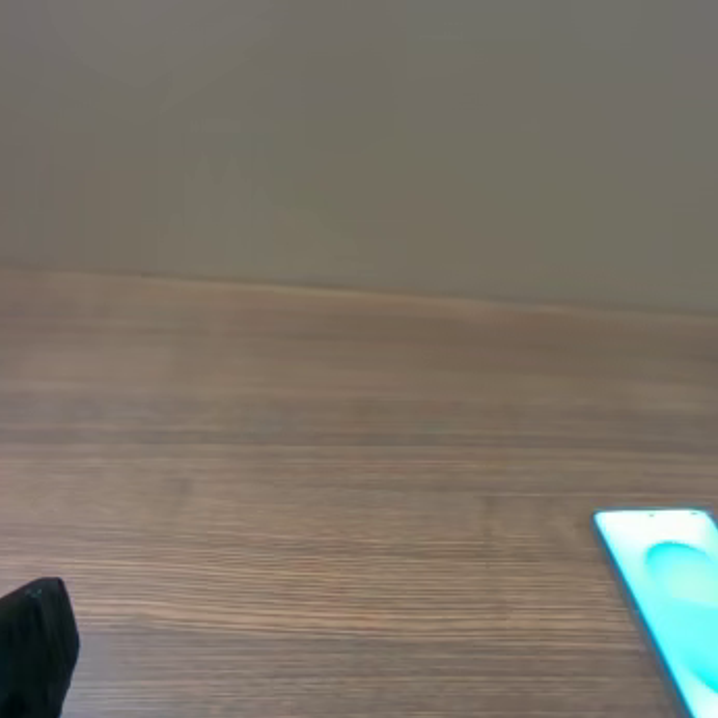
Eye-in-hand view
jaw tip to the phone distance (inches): 11.3
